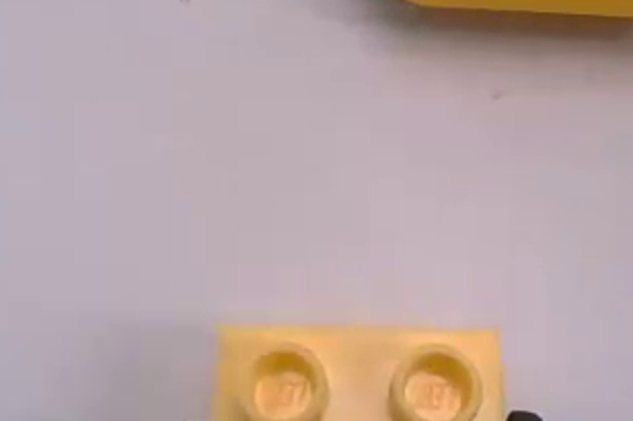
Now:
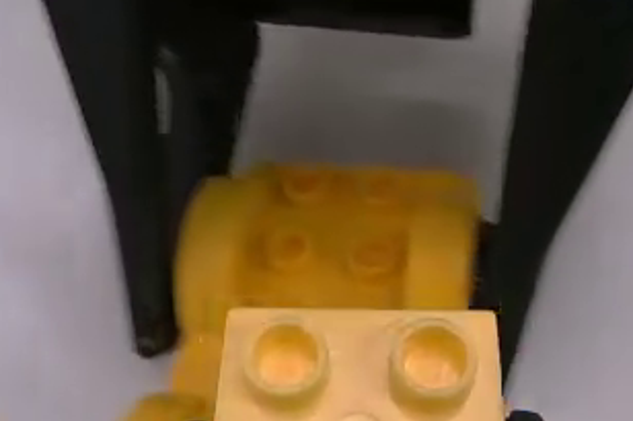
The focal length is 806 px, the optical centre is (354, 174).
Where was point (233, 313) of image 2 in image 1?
moved
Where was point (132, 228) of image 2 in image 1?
moved
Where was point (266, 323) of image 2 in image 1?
moved
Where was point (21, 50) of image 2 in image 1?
out of view
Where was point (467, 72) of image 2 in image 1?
out of view
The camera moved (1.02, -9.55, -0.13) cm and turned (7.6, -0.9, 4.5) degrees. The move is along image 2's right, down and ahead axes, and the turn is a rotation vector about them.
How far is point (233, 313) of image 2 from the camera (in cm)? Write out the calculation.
Same point in image 1: it moved, so can't triangulate
Estimated depth ≈ 10.3 cm
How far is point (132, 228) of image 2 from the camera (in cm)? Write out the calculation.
Same point in image 1: it moved, so can't triangulate
Estimated depth ≈ 14.3 cm
